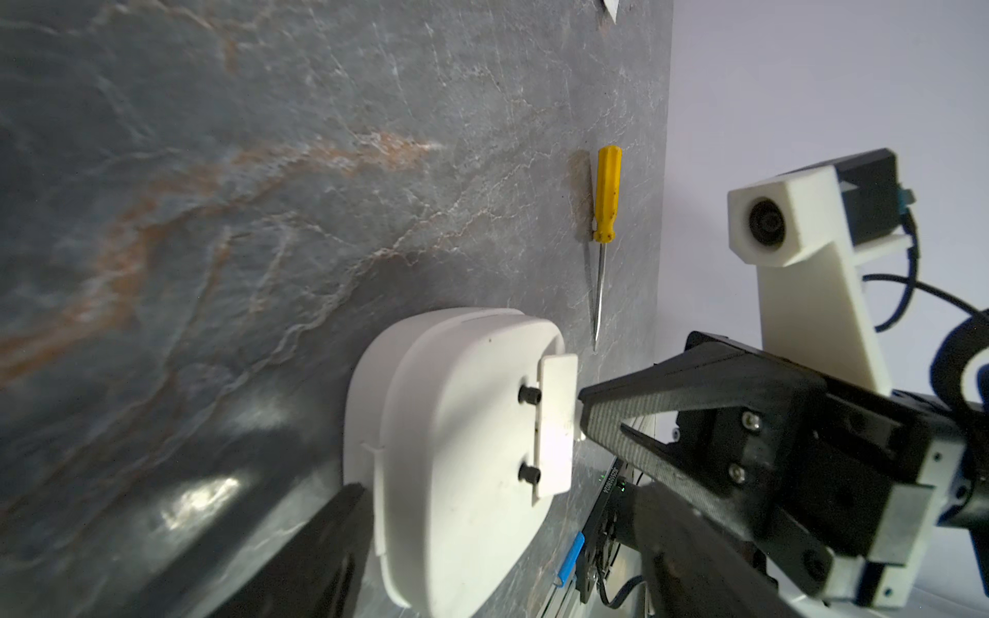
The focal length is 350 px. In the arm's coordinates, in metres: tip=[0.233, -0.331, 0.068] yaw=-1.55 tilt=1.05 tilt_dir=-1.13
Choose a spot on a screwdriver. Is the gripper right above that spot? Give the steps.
Screwdriver: pixel (609, 155)
Spot straight below the gripper: (467, 488)
Error right in the image ~ 0.196 m
Error up in the image ~ 0.136 m
Image right, in the arm's axes = (cos(yaw), sin(yaw)) = (cos(-1.55), sin(-1.55)) = (0.021, -1.000)
Image up, in the arm's axes = (-sin(yaw), cos(yaw)) = (1.000, 0.021)
Move = error right * image right + error up * image up = 0.196 * (0.021, -1.000) + 0.136 * (1.000, 0.021) = (0.140, -0.193) m
New position = tip + move = (0.233, -0.331) + (0.140, -0.193) = (0.373, -0.524) m
Distance to move = sqrt(0.140**2 + (-0.193)**2) = 0.238 m
Lined up (within 0.02 m)? 0.238 >= 0.02, so no
